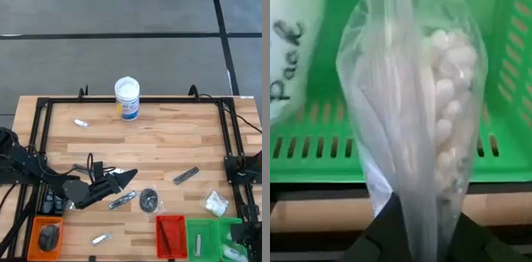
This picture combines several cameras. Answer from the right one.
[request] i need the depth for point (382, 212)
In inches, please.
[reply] 3.4 inches.
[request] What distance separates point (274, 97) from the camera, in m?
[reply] 0.143 metres.
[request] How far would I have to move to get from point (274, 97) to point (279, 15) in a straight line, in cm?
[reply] 3.2 centimetres.
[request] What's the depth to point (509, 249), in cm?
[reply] 6.8 centimetres.
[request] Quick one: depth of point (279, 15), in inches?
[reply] 5.3 inches.
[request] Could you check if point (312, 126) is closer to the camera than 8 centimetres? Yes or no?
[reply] No.
